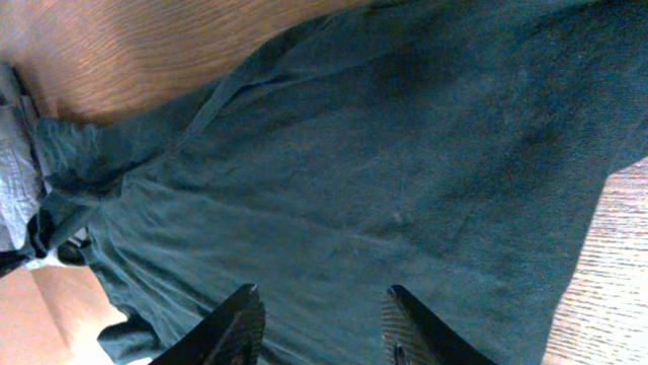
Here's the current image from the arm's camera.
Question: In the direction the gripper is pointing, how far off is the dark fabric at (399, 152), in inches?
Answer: about 2.9 inches

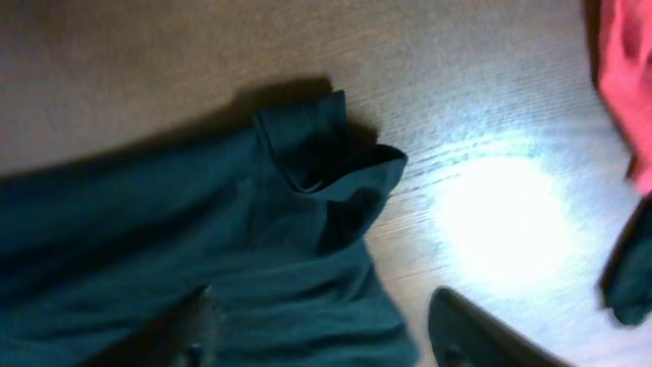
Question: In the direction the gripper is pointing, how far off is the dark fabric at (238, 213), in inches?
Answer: about 4.4 inches

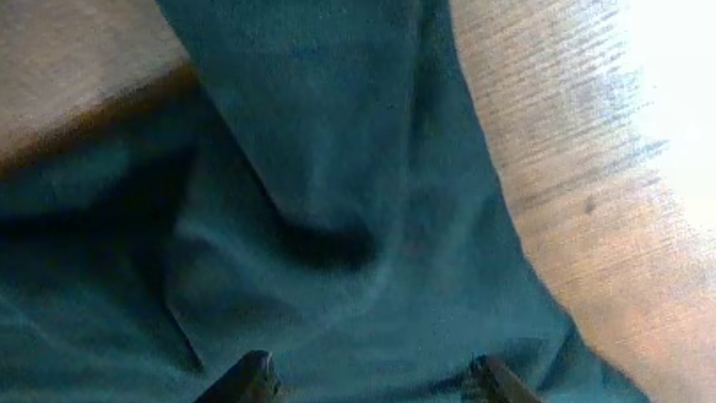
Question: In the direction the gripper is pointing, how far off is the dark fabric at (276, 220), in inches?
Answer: about 2.5 inches

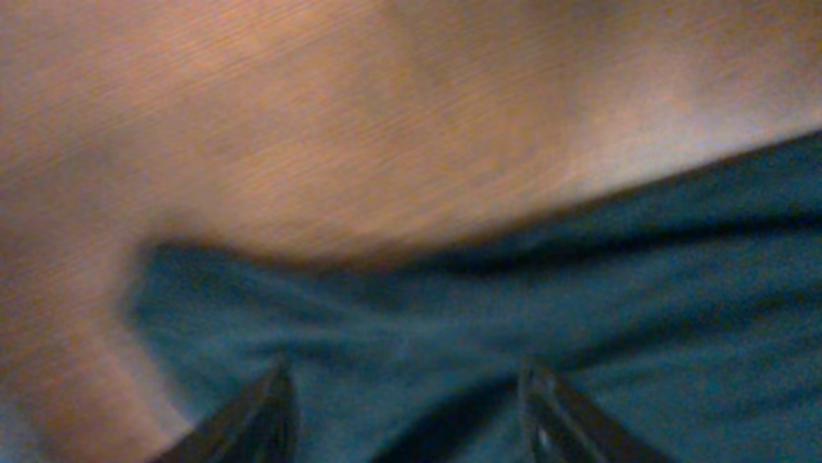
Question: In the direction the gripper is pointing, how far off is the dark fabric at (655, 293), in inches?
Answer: about 3.7 inches

